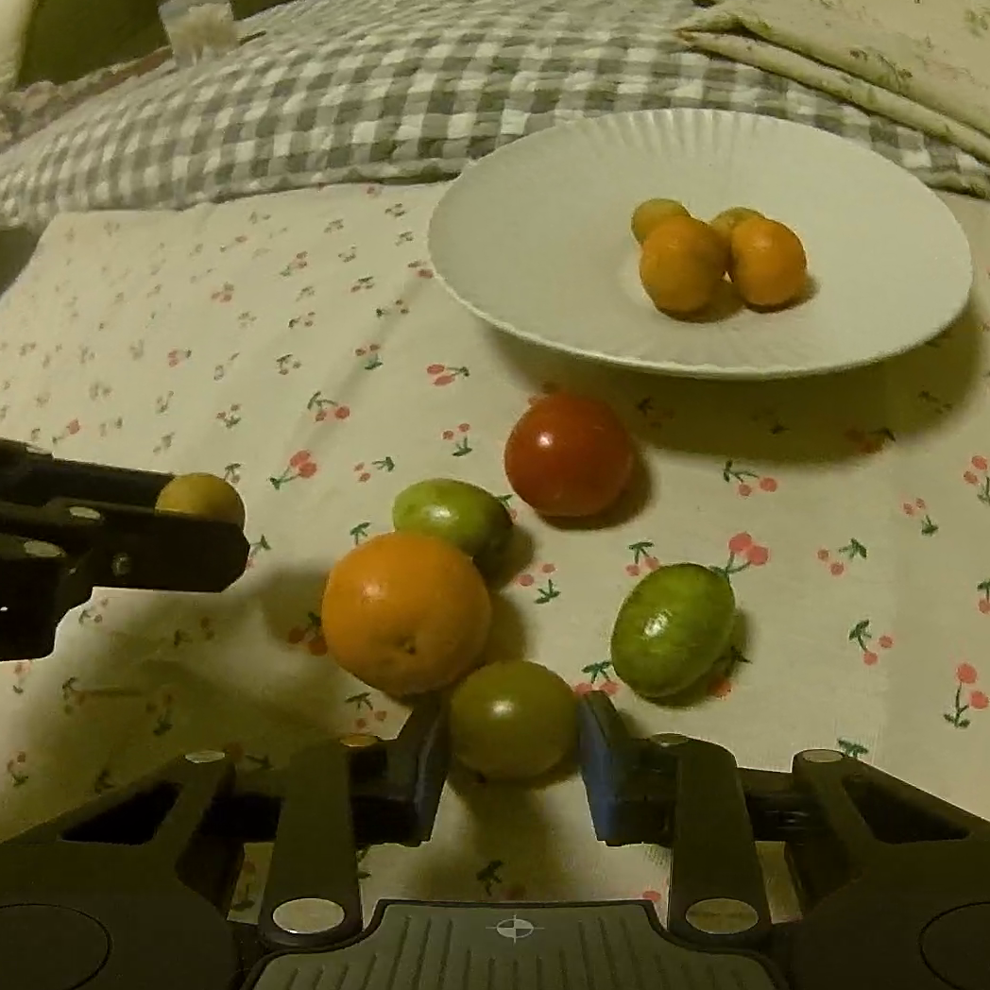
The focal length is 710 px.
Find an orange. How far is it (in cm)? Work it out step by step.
Position in the image: (402, 602)
Opposite edges: (323, 636), (486, 589)
Size in pixels = √((486 − 323)² + (636 − 589)²) = 170 px
Physical size ≈ 4.2 cm
Distance = focal length × physical size ÷ size in pixels = 710 × 4.2 ÷ 170 = 17.5 cm
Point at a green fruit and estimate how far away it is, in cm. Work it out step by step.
Position in the image: (675, 623)
Opposite edges: (625, 683), (719, 573)
Size in pixels = √((719 − 625)² + (683 − 573)²) = 145 px
Physical size ≈ 3.5 cm
Distance = focal length × physical size ÷ size in pixels = 710 × 3.5 ÷ 145 = 17.1 cm
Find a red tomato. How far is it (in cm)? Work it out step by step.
Position in the image: (571, 456)
Opposite edges: (525, 413), (614, 502)
Size in pixels = √((614 − 525)² + (502 − 413)²) = 126 px
Physical size ≈ 3.6 cm
Distance = focal length × physical size ÷ size in pixels = 710 × 3.6 ÷ 126 = 20.3 cm
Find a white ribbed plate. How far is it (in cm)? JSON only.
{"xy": [528, 239], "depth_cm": 27.5}
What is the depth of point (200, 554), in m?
0.146
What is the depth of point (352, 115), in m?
0.362
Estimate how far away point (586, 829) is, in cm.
15.5
